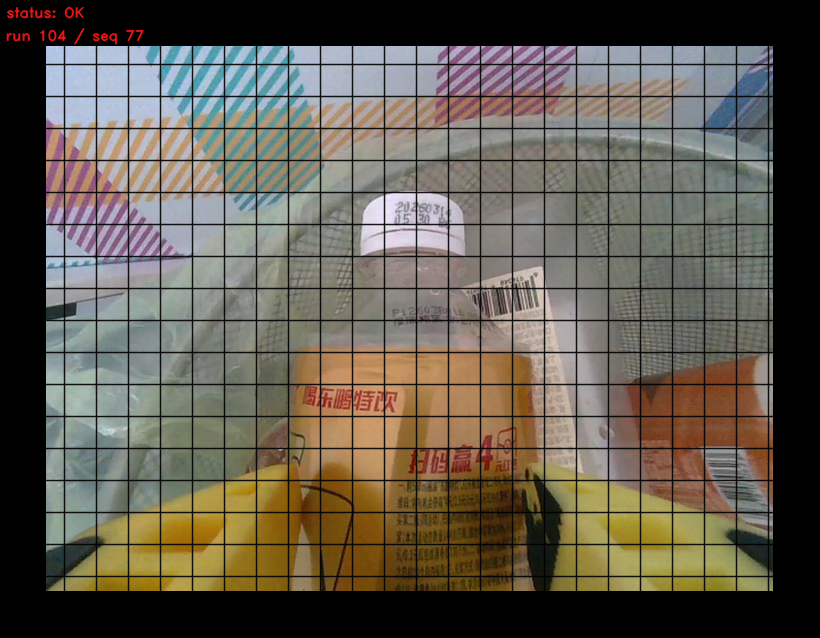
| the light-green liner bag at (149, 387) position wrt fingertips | left 3in, up 0in, forward 1in |
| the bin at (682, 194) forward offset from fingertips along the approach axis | 4in |
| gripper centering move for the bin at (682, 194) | right 4in, up 2in |
